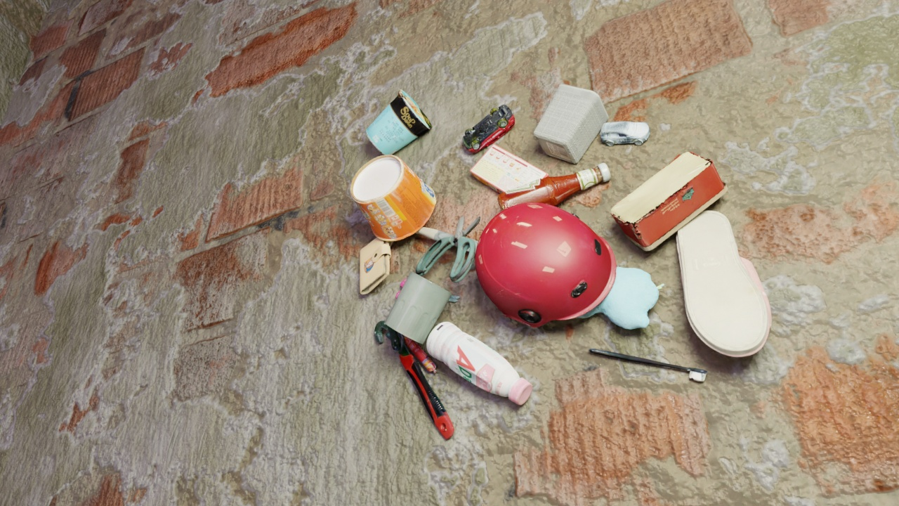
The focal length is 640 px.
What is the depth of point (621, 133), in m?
1.177
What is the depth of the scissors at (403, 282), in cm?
123.1
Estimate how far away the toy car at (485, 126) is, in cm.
133.4
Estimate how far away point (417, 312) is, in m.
1.104
